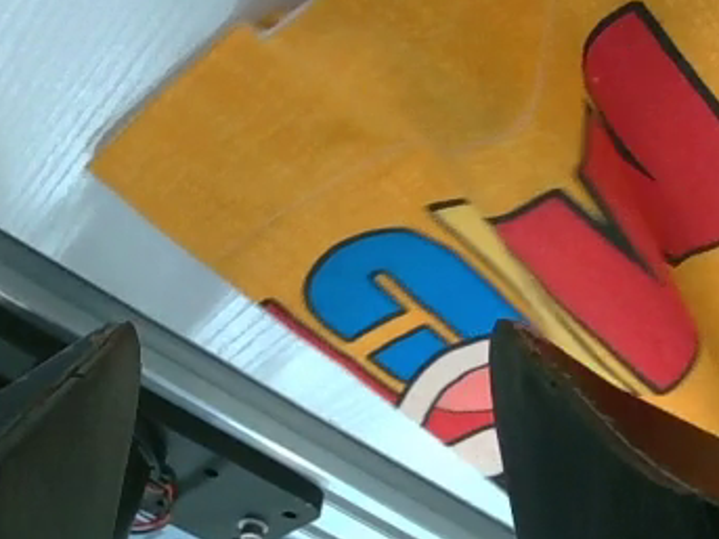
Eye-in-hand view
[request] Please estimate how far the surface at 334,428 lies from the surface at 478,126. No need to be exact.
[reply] Measured point to point, the surface at 334,428 and the surface at 478,126 are 16 cm apart.
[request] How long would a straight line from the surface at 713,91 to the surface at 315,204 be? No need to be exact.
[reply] As the crow flies, the surface at 713,91 to the surface at 315,204 is 10 cm.
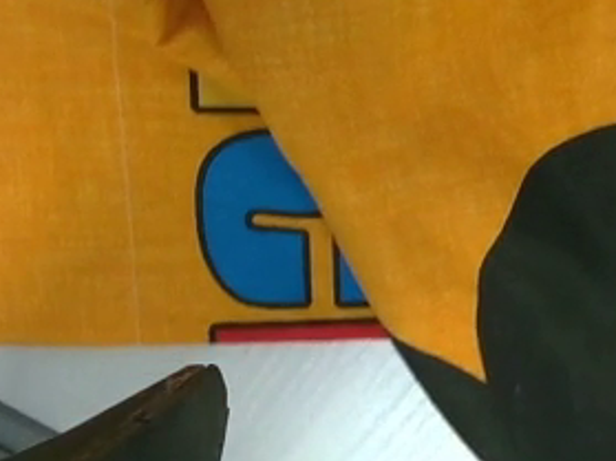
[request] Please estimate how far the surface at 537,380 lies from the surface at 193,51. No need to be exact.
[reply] Measured point to point, the surface at 537,380 and the surface at 193,51 are 15 cm apart.
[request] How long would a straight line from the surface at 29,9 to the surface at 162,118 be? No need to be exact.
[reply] As the crow flies, the surface at 29,9 to the surface at 162,118 is 4 cm.
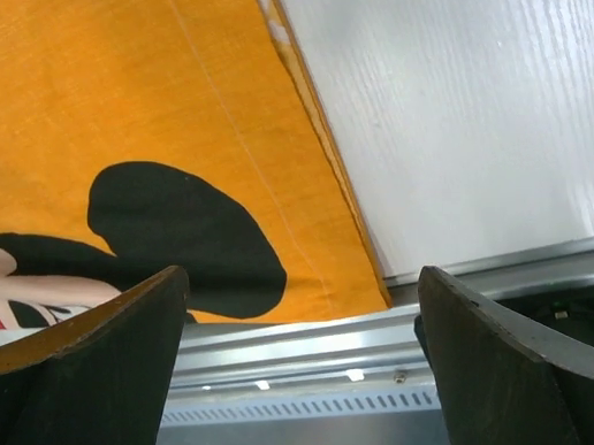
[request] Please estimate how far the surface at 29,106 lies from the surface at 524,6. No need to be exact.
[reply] Measured point to point, the surface at 29,106 and the surface at 524,6 are 30 cm apart.
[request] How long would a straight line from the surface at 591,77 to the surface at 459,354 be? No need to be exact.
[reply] As the crow flies, the surface at 591,77 to the surface at 459,354 is 18 cm.
